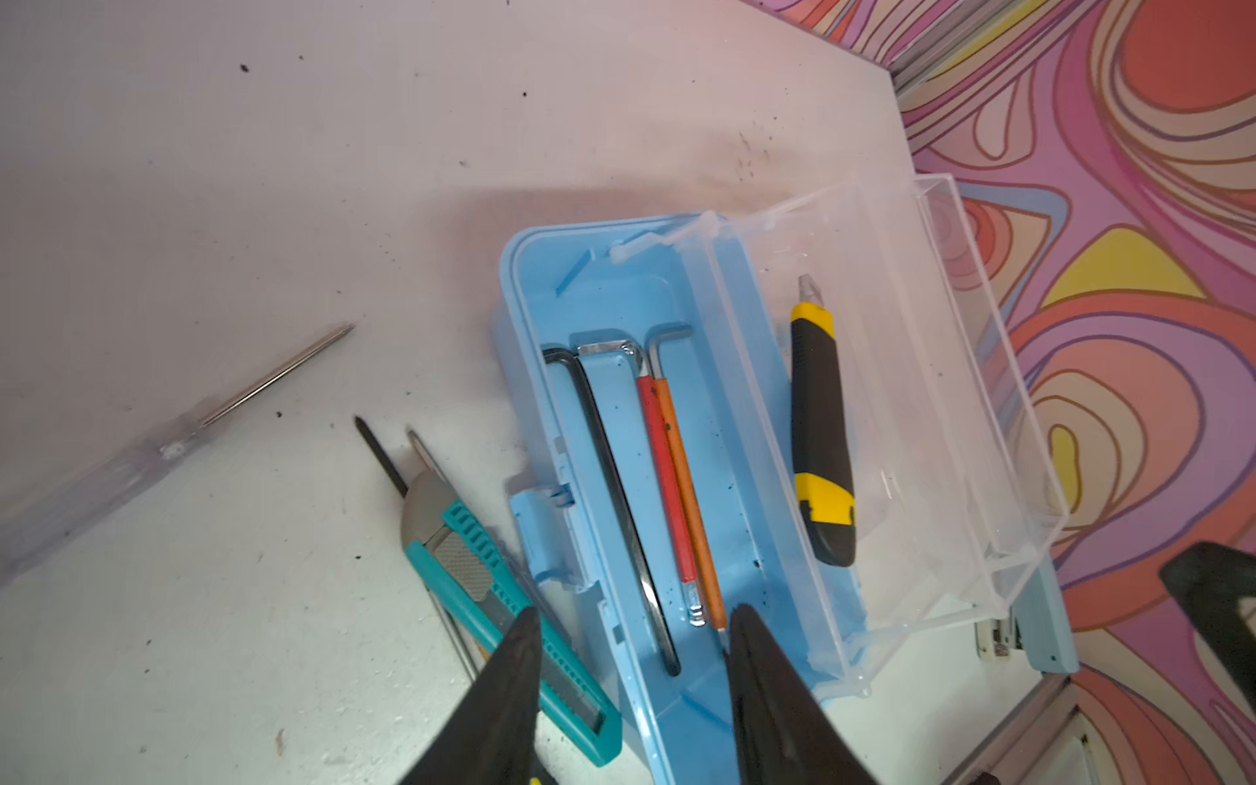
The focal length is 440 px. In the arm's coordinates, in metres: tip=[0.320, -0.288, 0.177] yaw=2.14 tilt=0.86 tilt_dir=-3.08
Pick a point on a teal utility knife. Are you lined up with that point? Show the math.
Teal utility knife: pixel (489, 577)
Going straight down, the gripper lands at: (486, 569)
Offset right in the picture ≈ 0.002 m
Offset up in the picture ≈ -0.004 m
Picture right, in the arm's axes = (cos(yaw), sin(yaw)) = (cos(2.14), sin(2.14)) = (-0.539, 0.842)
Picture up, in the arm's axes = (-sin(yaw), cos(yaw)) = (-0.842, -0.539)
Move = offset right · picture right + offset up · picture up = 0.002 · (-0.539, 0.842) + (-0.004) · (-0.842, -0.539) = (0.002, 0.004) m
Target = tip + move = (0.320, -0.288) + (0.002, 0.004) = (0.322, -0.284) m
Length of the move = √(0.002² + 0.004²) = 0.004 m
Lined up (within 0.02 m)? 0.004 < 0.02, so yes
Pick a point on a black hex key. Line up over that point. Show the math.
Black hex key: pixel (612, 476)
Going straight down, the gripper lands at: (486, 569)
Offset right in the picture ≈ 0.077 m
Offset up in the picture ≈ 0.044 m
Picture right, in the arm's axes = (cos(yaw), sin(yaw)) = (cos(2.14), sin(2.14)) = (-0.539, 0.842)
Picture up, in the arm's axes = (-sin(yaw), cos(yaw)) = (-0.842, -0.539)
Move = offset right · picture right + offset up · picture up = 0.077 · (-0.539, 0.842) + 0.044 · (-0.842, -0.539) = (-0.079, 0.041) m
Target = tip + move = (0.320, -0.288) + (-0.079, 0.041) = (0.241, -0.247) m
Length of the move = √((-0.079)² + 0.041²) = 0.089 m
Lined up before the move (within 0.02 m)? 0.089 ≥ 0.02, so no
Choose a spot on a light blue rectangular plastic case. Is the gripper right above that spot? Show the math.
Light blue rectangular plastic case: pixel (597, 292)
Going straight down, the gripper lands at: (486, 569)
Offset right in the picture ≈ 0.066 m
Offset up in the picture ≈ 0.159 m
Picture right, in the arm's axes = (cos(yaw), sin(yaw)) = (cos(2.14), sin(2.14)) = (-0.539, 0.842)
Picture up, in the arm's axes = (-sin(yaw), cos(yaw)) = (-0.842, -0.539)
Move = offset right · picture right + offset up · picture up = 0.066 · (-0.539, 0.842) + 0.159 · (-0.842, -0.539) = (-0.169, -0.030) m
Target = tip + move = (0.320, -0.288) + (-0.169, -0.030) = (0.151, -0.318) m
Length of the move = √((-0.169)² + (-0.030)²) = 0.172 m
Lined up (within 0.02 m)? 0.172 ≥ 0.02, so no
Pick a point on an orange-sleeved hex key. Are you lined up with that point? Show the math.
Orange-sleeved hex key: pixel (694, 509)
Going straight down, the gripper lands at: (486, 569)
Offset right in the picture ≈ 0.135 m
Offset up in the picture ≈ 0.025 m
Picture right, in the arm's axes = (cos(yaw), sin(yaw)) = (cos(2.14), sin(2.14)) = (-0.539, 0.842)
Picture up, in the arm's axes = (-sin(yaw), cos(yaw)) = (-0.842, -0.539)
Move = offset right · picture right + offset up · picture up = 0.135 · (-0.539, 0.842) + 0.025 · (-0.842, -0.539) = (-0.094, 0.100) m
Target = tip + move = (0.320, -0.288) + (-0.094, 0.100) = (0.226, -0.188) m
Length of the move = √((-0.094)² + 0.100²) = 0.137 m
Lined up (within 0.02 m)? 0.137 ≥ 0.02, so no
